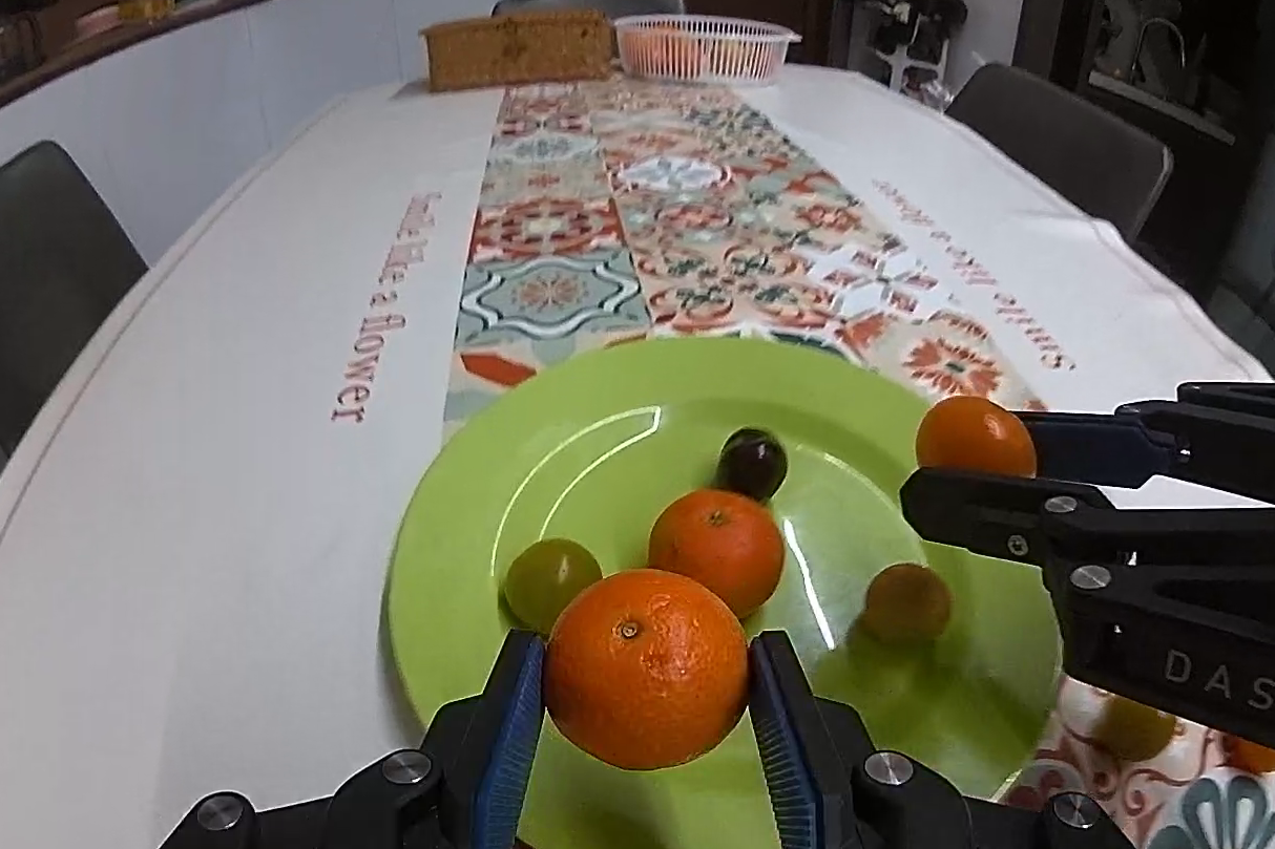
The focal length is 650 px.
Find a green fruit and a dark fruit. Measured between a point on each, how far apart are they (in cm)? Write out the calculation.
Green fruit: pixel (551, 576), depth ≈ 18.2 cm
Dark fruit: pixel (751, 464), depth ≈ 21.5 cm
Gap in the image plane ≈ 7.0 cm
Depth gap = 21.5 − 18.2 = 3.3 cm
Distance = √(gap in the image plane² + depth gap²) = √(7.0² + 3.3²) = 7.7 cm
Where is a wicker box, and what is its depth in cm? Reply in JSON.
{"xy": [515, 49], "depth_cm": 71.5}
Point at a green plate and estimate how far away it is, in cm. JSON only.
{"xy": [549, 485], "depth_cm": 22.8}
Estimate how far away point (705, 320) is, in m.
0.322
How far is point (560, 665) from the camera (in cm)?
11.2
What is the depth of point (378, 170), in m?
0.513
